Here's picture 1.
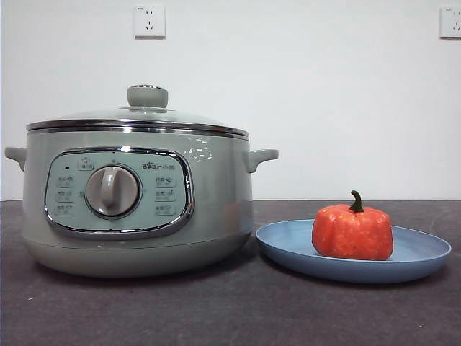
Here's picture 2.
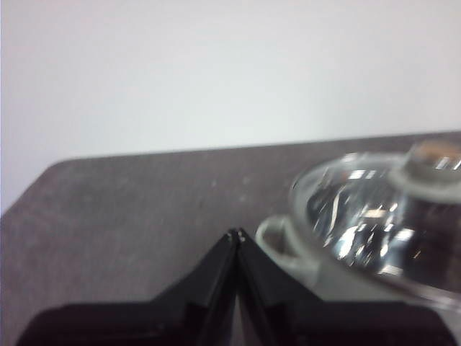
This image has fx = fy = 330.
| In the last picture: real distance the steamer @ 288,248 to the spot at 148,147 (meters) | 0.593 |
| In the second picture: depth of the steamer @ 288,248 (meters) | 0.298 |
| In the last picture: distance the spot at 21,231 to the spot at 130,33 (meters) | 0.441 |
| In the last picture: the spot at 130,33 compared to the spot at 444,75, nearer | spot at 130,33 |
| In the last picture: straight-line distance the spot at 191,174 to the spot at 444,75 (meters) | 0.689 |
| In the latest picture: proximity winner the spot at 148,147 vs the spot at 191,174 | spot at 191,174 |
